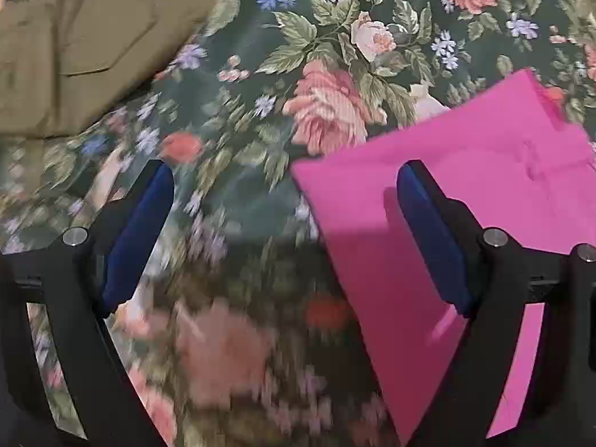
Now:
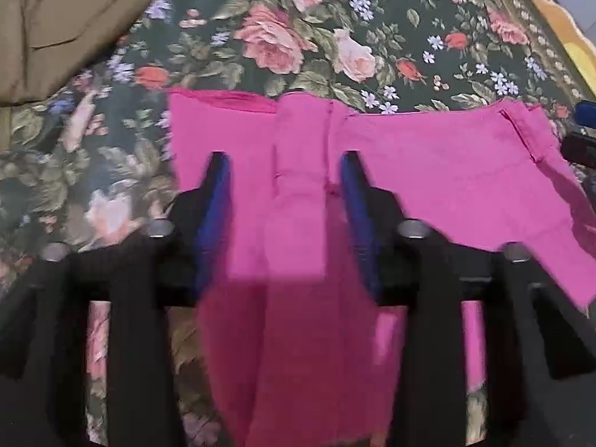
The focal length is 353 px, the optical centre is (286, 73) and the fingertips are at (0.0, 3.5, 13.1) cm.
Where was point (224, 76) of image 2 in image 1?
[265, 169]
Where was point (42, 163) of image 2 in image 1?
[72, 212]
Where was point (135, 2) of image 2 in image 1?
[172, 33]
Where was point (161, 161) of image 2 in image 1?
[189, 259]
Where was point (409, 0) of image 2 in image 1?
[500, 43]
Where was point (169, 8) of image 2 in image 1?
[205, 56]
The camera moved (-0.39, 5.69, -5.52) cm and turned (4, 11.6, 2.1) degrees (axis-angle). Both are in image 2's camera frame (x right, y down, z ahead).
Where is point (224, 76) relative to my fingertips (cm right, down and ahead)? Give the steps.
In image 1: (265, 169)
Lens distortion: small
Corrected for the turn = (265, 169) rotated by (-4, -11.6, -2.1) degrees = (194, 202)
Shift in y = 202 - 76 = 126 px
Pixels from centre = 202 - 73 = 129 px
Depth = (focal length * move down - pixels from centre * move ahead) / shift = (353 * 5.69 - 129 * (-5.52)) / 126 = (2008.57 - (-712.08)) / 126 = 2720.65 / 126 = 21.6 cm
Right of the camera = (x - centre x) * depth / focal length = (224 - 286) * 21.6 / 353 = -3.8 cm
Down from the camera = (y - centre y) * depth / focal length = (76 - 73) * 21.6 / 353 = 0.2 cm
From the fingertips = (right, down, depth) - fingertips = (-3.8, 0.2, 21.6) - (0.0, 3.5, 13.1) = (-3.8, -3.3, 8.5) cm
If I closed now, would that point be between the fingertips? no
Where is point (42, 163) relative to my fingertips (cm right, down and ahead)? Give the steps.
In image 1: (72, 212)
Lens distortion: too large to triangulate
Depth by eye ≈ 23.9 cm
Right of the camera ≈ -20.6 cm
Down from the camera ≈ 7.6 cm
From the fingertips = (right, down, depth) - fingertips = (-20.6, 7.6, 23.9) - (0.0, 3.5, 13.1) = (-20.6, 4.1, 10.8) cm
If I closed now, would that point be between the fingertips? no
